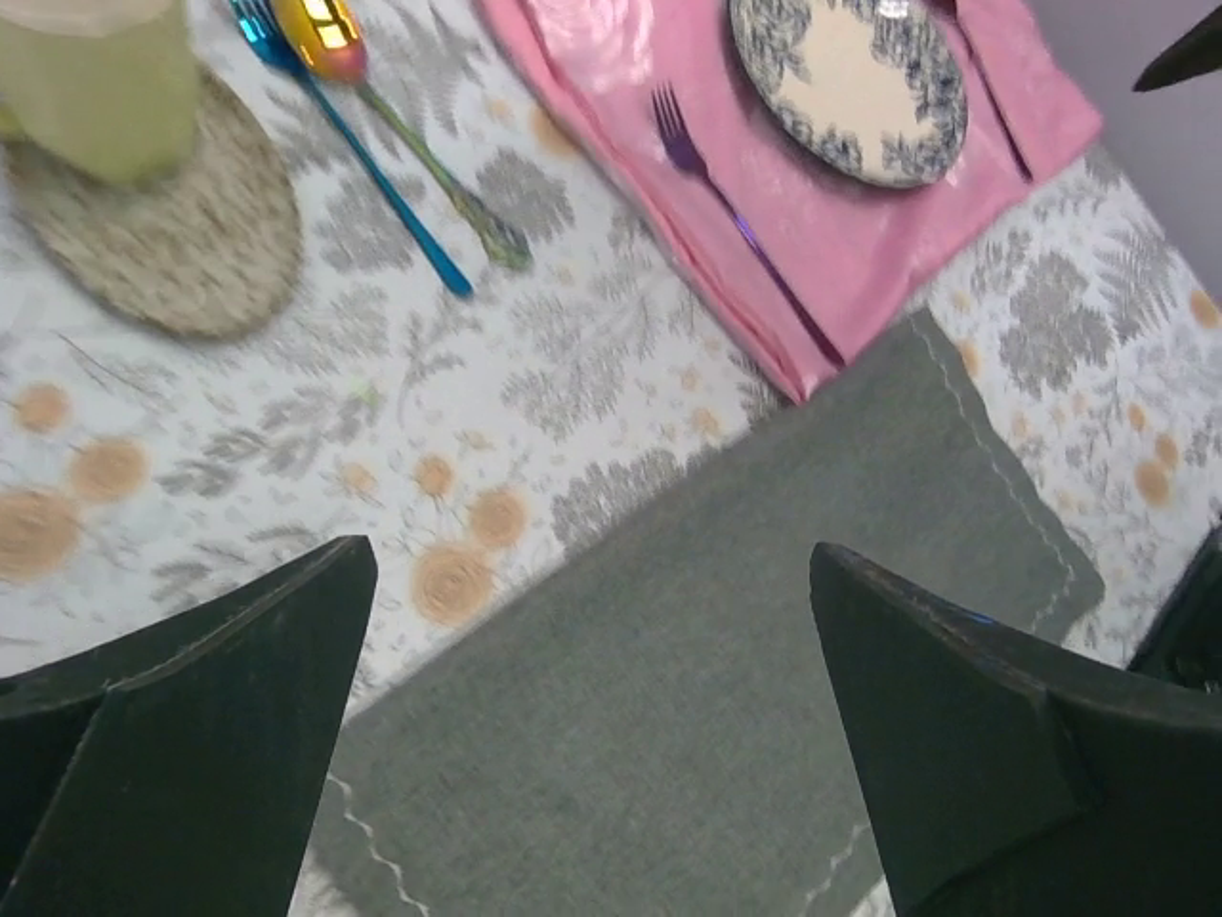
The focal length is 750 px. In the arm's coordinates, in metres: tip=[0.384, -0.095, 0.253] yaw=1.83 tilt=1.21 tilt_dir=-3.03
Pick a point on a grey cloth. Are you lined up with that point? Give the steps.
Grey cloth: at (625, 749)
Spot straight below the gripper: (415, 641)
Gap right in the picture ≈ 0.108 m
Gap up in the picture ≈ -0.050 m
Picture right, in the arm's axes = (cos(yaw), sin(yaw)) = (cos(1.83), sin(1.83)) = (-0.256, 0.967)
Picture up, in the arm's axes = (-sin(yaw), cos(yaw)) = (-0.967, -0.256)
Move = gap right × picture right + gap up × picture up = 0.108 × (-0.256, 0.967) + (-0.050) × (-0.967, -0.256) = (0.021, 0.117) m
New position = tip + move = (0.384, -0.095) + (0.021, 0.117) = (0.405, 0.022) m
Distance to move = √(0.021² + 0.117²) = 0.119 m
Lined up (within 0.02 m)? 0.119 ≥ 0.02, so no
